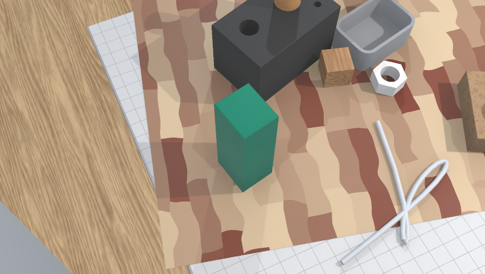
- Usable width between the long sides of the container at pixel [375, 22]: 1.9 inches
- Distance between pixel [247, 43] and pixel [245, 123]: 4.7 inches
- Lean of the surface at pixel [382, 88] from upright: 0°
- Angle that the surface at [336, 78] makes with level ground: 90°
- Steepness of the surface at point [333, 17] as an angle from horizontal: 90°
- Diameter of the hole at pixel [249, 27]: 0.8 inches
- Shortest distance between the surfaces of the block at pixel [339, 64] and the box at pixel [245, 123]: 4.3 inches
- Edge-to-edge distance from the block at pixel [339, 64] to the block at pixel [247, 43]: 0.2 inches
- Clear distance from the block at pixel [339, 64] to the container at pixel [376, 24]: 0.2 inches
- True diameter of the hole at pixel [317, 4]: 0.3 inches
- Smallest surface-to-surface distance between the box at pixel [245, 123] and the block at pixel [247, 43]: 1.8 inches
